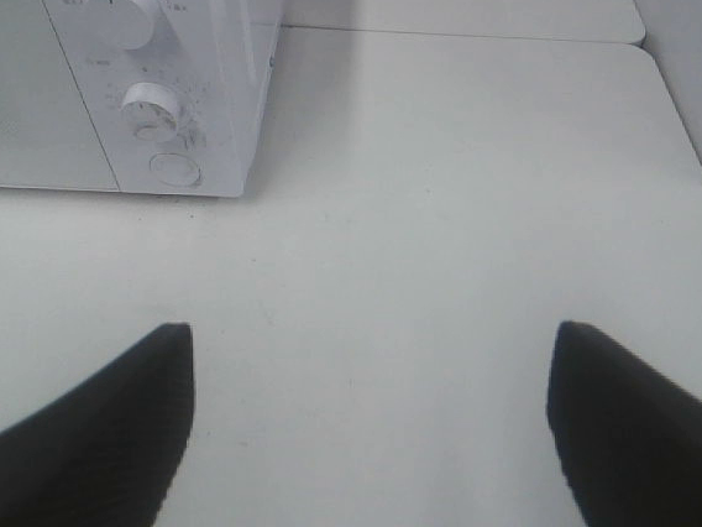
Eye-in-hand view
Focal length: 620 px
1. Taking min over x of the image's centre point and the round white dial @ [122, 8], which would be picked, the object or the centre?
the object
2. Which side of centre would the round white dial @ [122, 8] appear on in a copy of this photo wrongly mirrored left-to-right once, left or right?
right
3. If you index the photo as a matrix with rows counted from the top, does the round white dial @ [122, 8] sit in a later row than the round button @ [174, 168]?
no
